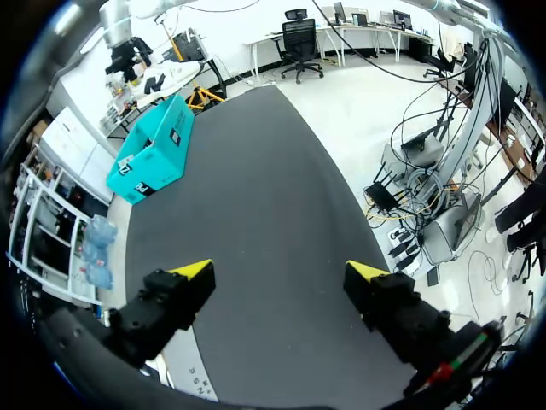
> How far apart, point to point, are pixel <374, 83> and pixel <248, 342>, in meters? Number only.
2.78
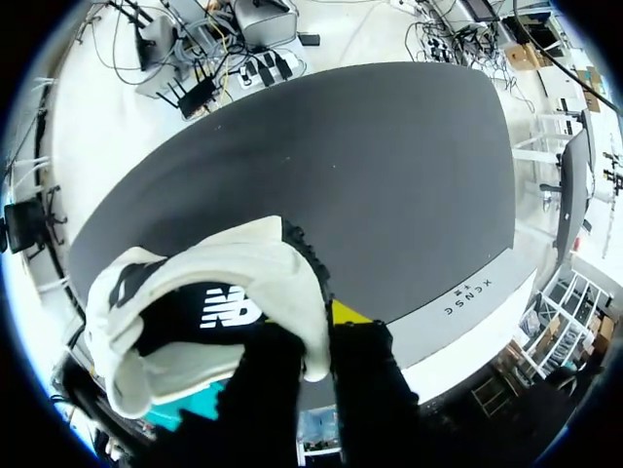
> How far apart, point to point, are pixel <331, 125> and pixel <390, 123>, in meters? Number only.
0.08
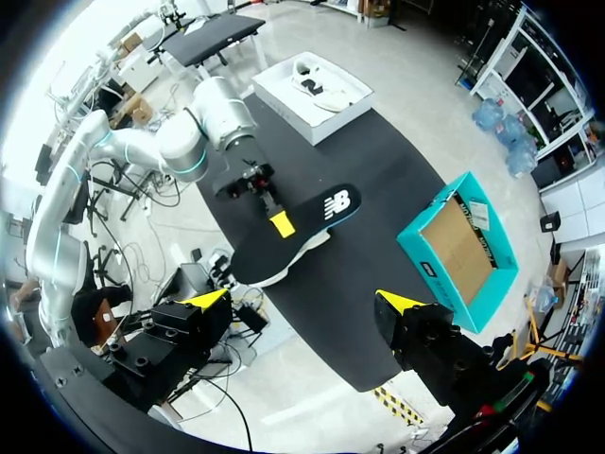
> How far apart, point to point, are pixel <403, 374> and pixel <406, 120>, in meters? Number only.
2.16
